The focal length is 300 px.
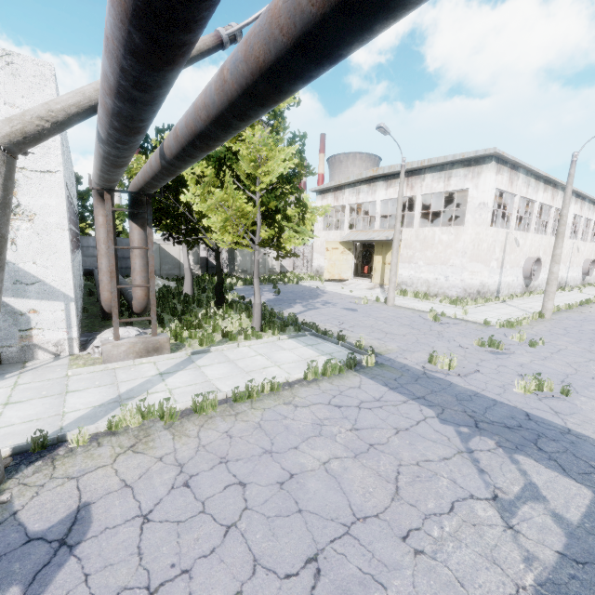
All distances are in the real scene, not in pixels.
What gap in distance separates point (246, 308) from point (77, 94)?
39.8ft

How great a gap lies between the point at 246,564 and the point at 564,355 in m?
12.7

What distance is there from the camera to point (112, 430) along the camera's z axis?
5.50 meters

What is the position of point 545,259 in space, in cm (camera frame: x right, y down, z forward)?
(2325, -353, 2792)

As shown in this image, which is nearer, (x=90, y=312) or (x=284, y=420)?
(x=284, y=420)

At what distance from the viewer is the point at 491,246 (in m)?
21.3

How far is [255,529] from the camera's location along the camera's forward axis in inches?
146

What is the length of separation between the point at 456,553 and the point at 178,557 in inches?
126

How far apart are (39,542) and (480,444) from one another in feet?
22.0

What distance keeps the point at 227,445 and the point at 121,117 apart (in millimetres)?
5044

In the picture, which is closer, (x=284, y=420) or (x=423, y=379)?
(x=284, y=420)

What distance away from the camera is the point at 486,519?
3973 millimetres

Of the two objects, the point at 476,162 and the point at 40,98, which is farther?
the point at 476,162

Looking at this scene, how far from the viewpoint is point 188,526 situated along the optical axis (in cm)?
371

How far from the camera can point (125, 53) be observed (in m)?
2.25

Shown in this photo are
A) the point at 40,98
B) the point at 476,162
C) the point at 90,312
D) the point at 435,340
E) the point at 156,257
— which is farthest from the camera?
the point at 156,257

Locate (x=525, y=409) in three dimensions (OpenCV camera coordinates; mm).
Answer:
(5259, 2582, 6855)

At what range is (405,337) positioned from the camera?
484 inches

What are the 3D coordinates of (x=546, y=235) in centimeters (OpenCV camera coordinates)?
(2299, -571, 2750)

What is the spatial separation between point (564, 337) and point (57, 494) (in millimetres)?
17801

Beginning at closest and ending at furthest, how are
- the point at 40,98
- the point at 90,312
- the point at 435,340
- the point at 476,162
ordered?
1. the point at 40,98
2. the point at 435,340
3. the point at 90,312
4. the point at 476,162

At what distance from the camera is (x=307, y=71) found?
2.28 metres

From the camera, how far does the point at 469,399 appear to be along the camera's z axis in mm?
7234
